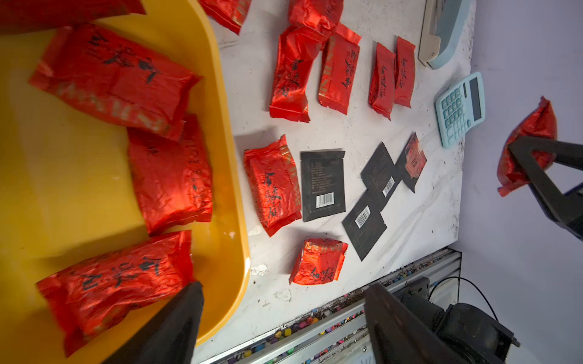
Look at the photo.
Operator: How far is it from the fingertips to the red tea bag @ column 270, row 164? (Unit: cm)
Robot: About 14.3 cm.
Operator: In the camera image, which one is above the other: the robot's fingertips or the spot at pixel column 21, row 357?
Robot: The robot's fingertips.
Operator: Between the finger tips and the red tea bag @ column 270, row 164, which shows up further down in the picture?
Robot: The finger tips.
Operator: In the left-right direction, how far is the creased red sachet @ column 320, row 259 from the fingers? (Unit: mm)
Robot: 45 mm right.
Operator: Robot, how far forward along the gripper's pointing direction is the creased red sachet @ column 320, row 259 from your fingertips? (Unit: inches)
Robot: About 5.2 in.
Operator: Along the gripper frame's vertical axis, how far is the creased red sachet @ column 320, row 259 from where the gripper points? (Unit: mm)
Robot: 119 mm down.
